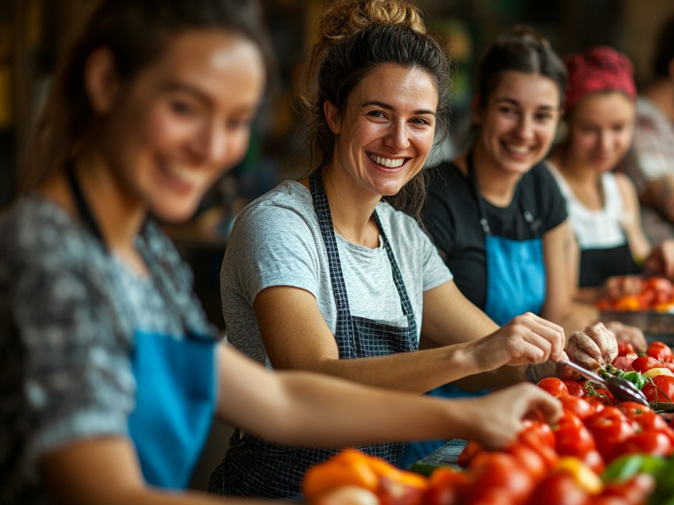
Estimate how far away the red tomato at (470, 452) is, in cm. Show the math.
Edges: (457, 464), (479, 444)
Actual span: about 5.9 cm
Span in pixels = sqrt((479 - 457)^2 + (464 - 444)^2) = 30 px
Focal length: about 880 px
Depth = focal length * actual span / span in pixels = 880 * 5.9 / 30 = 173.1 cm
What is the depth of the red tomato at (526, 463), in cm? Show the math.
Edges: (511, 444), (545, 475)
Actual span: about 7.5 cm
Span in pixels = sqrt((545 - 511)^2 + (475 - 444)^2) = 46 px
Depth = focal length * actual span / span in pixels = 880 * 7.5 / 46 = 143.5 cm
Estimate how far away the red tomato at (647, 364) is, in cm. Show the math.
Edges: (633, 369), (659, 361)
Actual span: about 7.5 cm
Span in pixels = sqrt((659 - 633)^2 + (369 - 361)^2) = 27 px
Depth = focal length * actual span / span in pixels = 880 * 7.5 / 27 = 244.4 cm
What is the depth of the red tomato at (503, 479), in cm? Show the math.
Edges: (469, 483), (535, 483)
Actual span: about 9.8 cm
Span in pixels = 535 - 469 = 66 px
Depth = focal length * actual span / span in pixels = 880 * 9.8 / 66 = 130.7 cm
